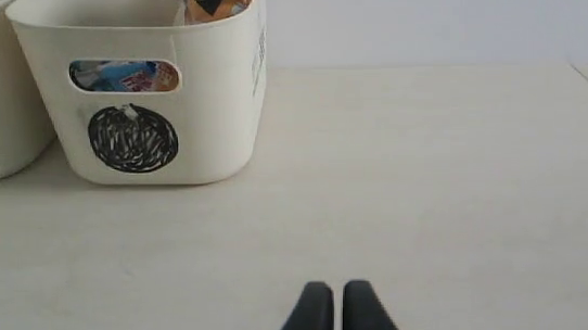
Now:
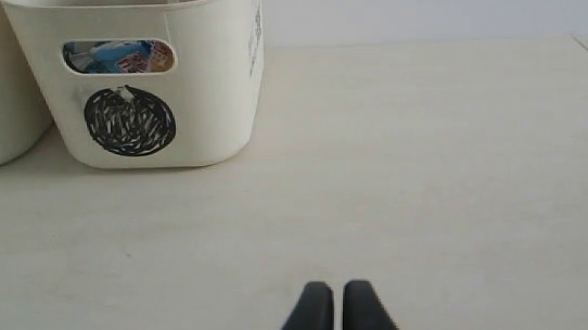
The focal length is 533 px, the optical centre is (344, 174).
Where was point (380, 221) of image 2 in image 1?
[377, 244]
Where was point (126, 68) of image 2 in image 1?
[130, 86]
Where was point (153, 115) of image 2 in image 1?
[156, 133]
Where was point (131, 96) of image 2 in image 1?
[135, 114]
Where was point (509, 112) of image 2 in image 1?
[507, 137]
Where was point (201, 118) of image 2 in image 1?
[203, 137]
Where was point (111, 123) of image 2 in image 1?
[114, 140]
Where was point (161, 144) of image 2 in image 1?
[162, 162]
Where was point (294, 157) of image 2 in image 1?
[294, 178]
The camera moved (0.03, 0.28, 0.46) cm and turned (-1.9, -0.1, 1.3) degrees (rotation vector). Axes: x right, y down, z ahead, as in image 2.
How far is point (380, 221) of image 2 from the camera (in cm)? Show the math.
In image 1: (377, 244)
Lens distortion: small
Without the rotation = (377, 244) rotated by (1.9, 0.1, -1.3) degrees = (379, 225)
Shift in y = 225 − 221 = 4 px, too small to triangulate
Depth ≈ 39.9 cm
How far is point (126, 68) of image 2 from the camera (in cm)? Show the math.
In image 1: (130, 86)
Lens distortion: small
Without the rotation = (130, 86) rotated by (1.9, 0.1, -1.3) degrees = (128, 73)
Shift in y = 73 − 68 = 5 px, too small to triangulate
Depth ≈ 47.4 cm
